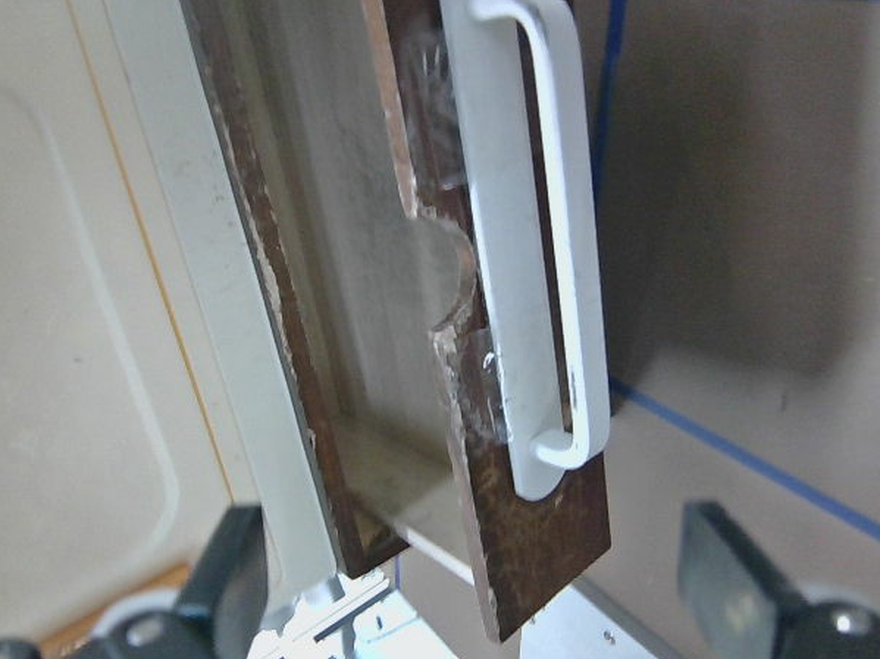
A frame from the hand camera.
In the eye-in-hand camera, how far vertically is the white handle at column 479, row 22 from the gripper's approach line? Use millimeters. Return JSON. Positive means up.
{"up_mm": 122}
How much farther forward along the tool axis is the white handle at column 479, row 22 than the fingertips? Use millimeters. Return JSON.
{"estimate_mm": 71}
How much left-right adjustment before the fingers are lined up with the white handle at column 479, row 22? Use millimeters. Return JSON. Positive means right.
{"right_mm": 4}
